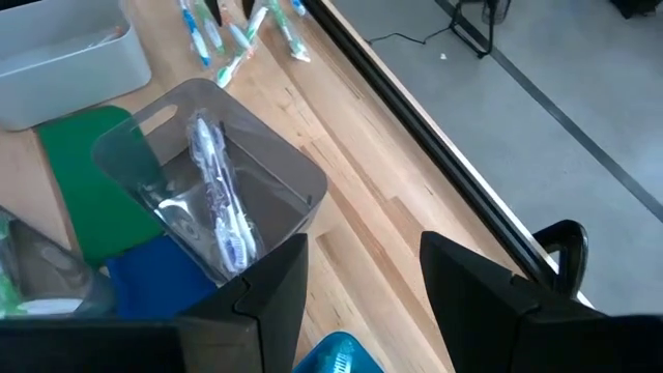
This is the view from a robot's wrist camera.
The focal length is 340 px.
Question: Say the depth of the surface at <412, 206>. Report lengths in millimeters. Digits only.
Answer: 407

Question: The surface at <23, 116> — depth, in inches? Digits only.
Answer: 15.3

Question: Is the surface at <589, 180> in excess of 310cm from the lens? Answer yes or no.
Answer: no

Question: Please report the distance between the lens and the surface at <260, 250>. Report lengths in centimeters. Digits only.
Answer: 33.1

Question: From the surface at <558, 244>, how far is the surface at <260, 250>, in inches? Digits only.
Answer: 13.0

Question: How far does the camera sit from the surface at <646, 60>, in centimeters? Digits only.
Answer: 191.5

